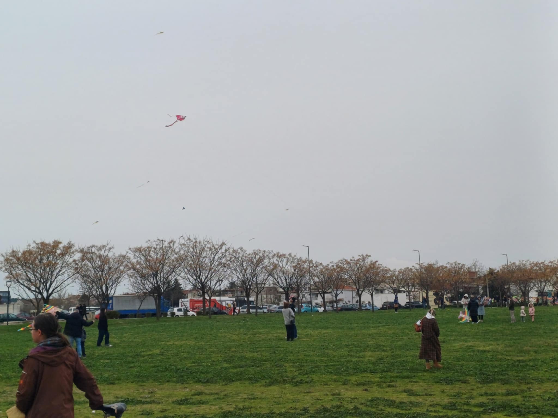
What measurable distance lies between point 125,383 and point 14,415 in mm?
8335

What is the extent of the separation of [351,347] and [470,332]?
766cm

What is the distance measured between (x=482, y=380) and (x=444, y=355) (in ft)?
13.9

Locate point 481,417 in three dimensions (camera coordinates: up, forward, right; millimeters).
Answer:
(-3126, 8609, 3040)

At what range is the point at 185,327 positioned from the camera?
34.5 m

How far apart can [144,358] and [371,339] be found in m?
8.35

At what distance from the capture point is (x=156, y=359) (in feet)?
56.0

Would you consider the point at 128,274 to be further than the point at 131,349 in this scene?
Yes

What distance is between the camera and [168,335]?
27641 mm

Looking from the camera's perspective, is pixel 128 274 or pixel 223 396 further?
pixel 128 274

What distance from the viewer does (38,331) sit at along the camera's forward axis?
518 cm

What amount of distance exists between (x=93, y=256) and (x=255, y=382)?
51.6 m

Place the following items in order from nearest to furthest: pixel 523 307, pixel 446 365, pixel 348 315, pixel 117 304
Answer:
pixel 446 365, pixel 523 307, pixel 348 315, pixel 117 304

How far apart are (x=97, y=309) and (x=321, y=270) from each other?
29.7 m

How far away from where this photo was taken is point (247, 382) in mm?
12305

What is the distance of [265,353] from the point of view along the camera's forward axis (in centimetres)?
1770

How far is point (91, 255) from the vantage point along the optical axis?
197 ft

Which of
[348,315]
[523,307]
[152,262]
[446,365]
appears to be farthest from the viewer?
[152,262]

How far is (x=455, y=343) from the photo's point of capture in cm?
1889

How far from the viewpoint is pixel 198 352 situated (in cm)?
1845

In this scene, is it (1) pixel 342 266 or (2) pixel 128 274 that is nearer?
(2) pixel 128 274

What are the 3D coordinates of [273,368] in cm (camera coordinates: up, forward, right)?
(-394, 1416, -13)

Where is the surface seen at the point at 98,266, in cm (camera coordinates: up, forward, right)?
(-605, 6022, -1892)
